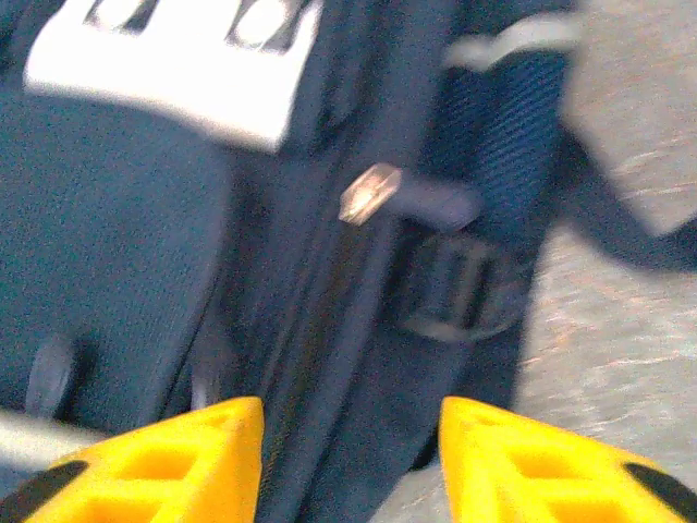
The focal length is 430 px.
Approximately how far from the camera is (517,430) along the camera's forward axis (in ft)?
0.242

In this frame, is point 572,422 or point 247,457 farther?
point 572,422

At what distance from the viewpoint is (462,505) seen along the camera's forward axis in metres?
0.083

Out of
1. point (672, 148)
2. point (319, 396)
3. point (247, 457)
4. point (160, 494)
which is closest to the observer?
point (160, 494)

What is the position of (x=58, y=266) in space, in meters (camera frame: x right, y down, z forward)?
(-0.096, 0.003, 0.138)

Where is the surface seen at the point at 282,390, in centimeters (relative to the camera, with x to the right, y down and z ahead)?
(-2.5, 4.7, 15.0)

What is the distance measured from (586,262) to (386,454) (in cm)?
11.1

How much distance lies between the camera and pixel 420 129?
0.153 meters

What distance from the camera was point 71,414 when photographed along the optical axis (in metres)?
0.137

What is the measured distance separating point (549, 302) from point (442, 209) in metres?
0.068

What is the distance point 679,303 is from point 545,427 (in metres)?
0.126

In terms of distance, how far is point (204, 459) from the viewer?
0.065 meters

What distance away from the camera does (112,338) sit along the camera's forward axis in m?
0.136

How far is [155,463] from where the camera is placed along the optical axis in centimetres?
7.2

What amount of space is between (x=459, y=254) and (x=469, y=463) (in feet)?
0.265

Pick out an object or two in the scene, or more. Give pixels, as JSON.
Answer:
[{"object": "black buckle", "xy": [463, 289]}]

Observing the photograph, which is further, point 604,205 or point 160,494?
point 604,205

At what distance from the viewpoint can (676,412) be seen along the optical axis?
156 millimetres
